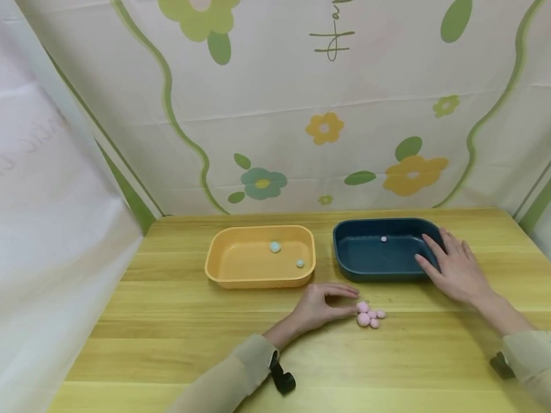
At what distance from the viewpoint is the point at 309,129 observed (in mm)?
572

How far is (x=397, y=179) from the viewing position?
2.197 ft

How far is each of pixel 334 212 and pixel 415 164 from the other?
0.25 meters

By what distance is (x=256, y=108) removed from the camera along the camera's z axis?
54.1cm

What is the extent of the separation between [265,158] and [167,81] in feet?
0.84

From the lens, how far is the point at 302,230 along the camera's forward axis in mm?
688

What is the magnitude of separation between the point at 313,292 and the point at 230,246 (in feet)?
0.83

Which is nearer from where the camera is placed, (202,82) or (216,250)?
(202,82)

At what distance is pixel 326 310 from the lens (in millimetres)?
503

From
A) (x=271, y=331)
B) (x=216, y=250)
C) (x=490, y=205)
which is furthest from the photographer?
(x=490, y=205)

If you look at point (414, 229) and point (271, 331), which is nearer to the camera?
point (271, 331)

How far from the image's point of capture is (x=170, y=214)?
0.84 meters

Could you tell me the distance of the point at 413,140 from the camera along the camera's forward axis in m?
0.58

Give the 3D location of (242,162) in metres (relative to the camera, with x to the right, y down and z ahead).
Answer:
(-0.080, -0.118, 0.649)

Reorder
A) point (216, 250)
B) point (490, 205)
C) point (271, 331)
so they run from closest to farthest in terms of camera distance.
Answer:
1. point (271, 331)
2. point (216, 250)
3. point (490, 205)

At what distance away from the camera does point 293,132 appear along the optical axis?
1.905 feet

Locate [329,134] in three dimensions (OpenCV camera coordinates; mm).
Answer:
(117, -174, 578)

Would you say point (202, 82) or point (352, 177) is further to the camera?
point (352, 177)

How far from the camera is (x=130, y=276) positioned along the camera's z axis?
0.67m

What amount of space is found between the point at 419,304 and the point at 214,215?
0.60 meters

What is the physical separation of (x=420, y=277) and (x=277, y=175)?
0.42m

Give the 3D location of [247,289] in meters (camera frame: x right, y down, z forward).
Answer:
(-0.063, 0.209, 0.603)

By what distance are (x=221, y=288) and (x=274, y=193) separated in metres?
0.30
